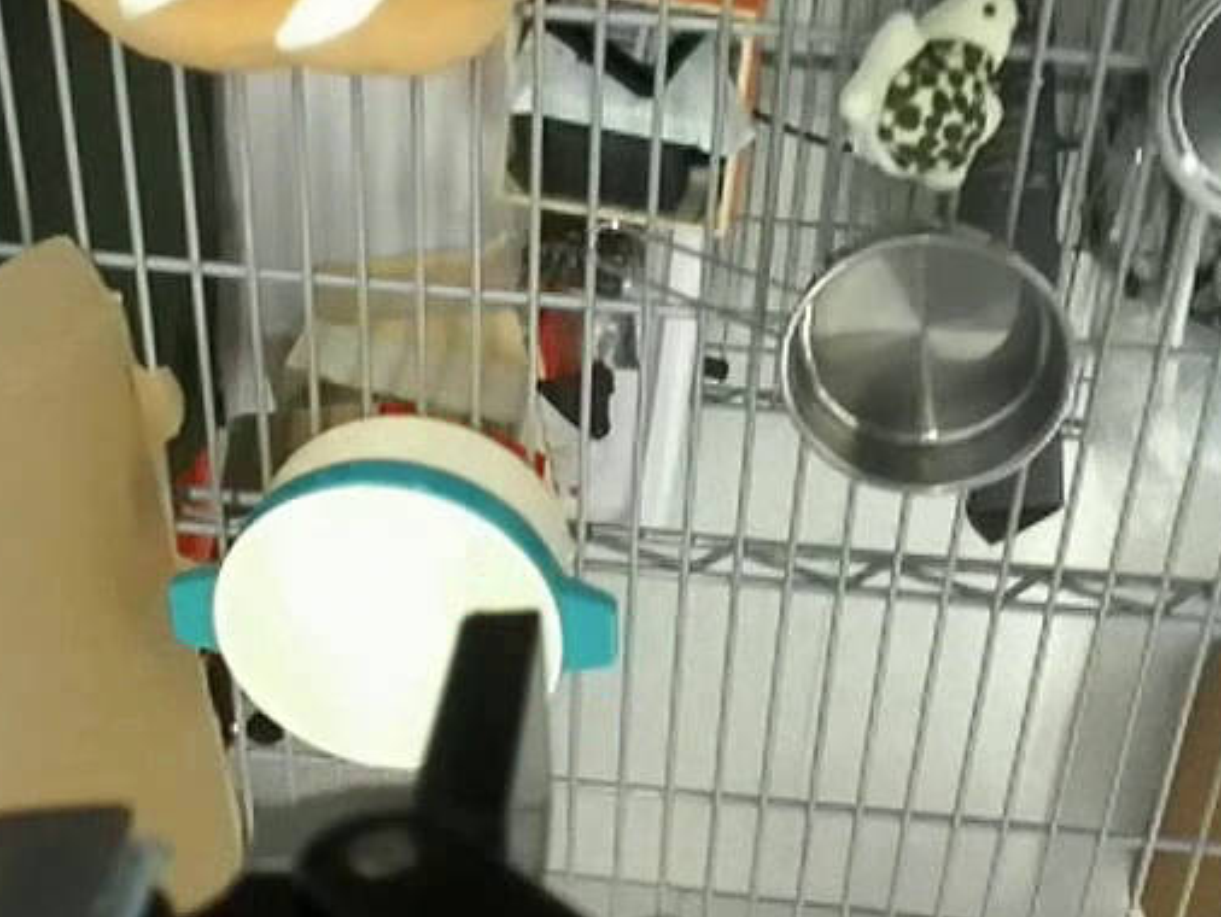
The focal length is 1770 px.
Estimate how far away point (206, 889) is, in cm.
75.7
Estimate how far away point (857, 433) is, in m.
0.62
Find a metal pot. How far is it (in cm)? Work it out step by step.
Pixel: (925, 343)
Opposite edges: (780, 359), (1072, 359)
Size in pixels = 1072 − 780 = 292 px
True size ≈ 9.9 cm
Distance = focal length × true size / size in pixels = 1770 × 9.9 / 292 = 60.0 cm
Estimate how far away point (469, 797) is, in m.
0.12
